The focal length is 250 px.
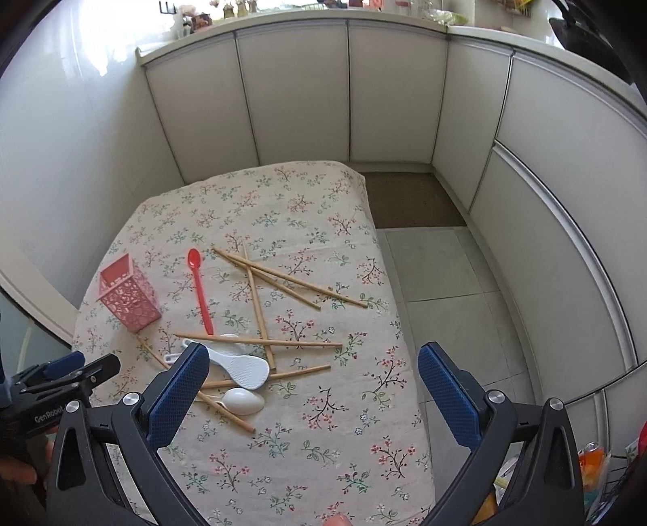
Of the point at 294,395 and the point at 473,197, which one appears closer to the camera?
the point at 294,395

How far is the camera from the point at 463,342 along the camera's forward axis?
61.2 centimetres

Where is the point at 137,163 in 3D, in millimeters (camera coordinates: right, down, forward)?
(-669, -414, 687)

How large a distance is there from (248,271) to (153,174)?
0.799 meters

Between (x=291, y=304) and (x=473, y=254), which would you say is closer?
(x=291, y=304)

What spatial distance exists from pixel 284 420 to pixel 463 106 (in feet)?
3.474

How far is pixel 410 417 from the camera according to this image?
253 mm

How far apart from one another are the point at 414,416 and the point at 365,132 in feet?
3.364

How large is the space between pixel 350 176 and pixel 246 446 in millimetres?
578

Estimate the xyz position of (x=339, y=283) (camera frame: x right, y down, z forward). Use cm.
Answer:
(3.6, 1.4, 37.7)

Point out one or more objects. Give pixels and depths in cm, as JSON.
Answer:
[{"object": "red long-handled spoon", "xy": [199, 289], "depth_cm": 38.3}, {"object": "white rice paddle", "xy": [242, 366], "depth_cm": 30.0}, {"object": "white spoon", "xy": [242, 400], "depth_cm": 26.9}, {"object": "floral tablecloth", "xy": [323, 445], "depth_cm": 24.4}, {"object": "brown mat", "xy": [404, 198], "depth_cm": 99.8}, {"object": "pink perforated basket", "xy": [127, 295], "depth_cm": 29.6}]

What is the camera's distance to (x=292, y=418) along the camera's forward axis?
0.266 meters

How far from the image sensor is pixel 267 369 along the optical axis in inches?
11.66

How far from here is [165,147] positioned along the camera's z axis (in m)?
0.856

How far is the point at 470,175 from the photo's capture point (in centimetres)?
73.8

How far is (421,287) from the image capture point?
73.4 centimetres

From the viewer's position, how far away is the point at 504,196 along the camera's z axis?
22.47 inches

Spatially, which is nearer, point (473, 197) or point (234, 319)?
point (234, 319)
